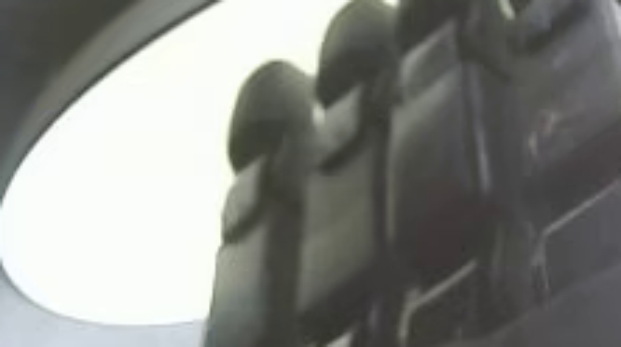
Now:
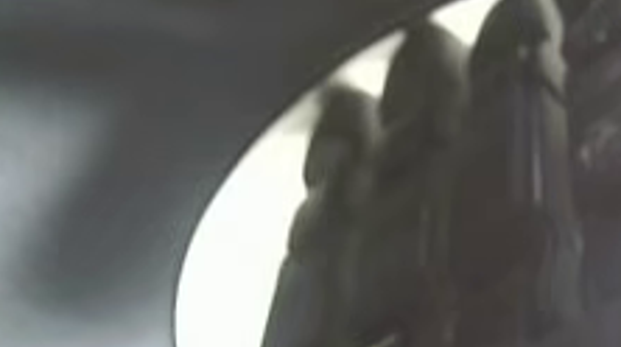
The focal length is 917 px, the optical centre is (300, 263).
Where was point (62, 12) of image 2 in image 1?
out of view
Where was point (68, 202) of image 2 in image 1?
out of view
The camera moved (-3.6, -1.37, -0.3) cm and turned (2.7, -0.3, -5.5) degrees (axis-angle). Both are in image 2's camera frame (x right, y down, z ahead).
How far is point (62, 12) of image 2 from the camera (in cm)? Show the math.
In image 1: out of view, so can't triangulate
Estimated depth ~ 16.1 cm
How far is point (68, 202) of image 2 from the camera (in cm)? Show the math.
In image 1: out of view, so can't triangulate
Estimated depth ~ 21.9 cm
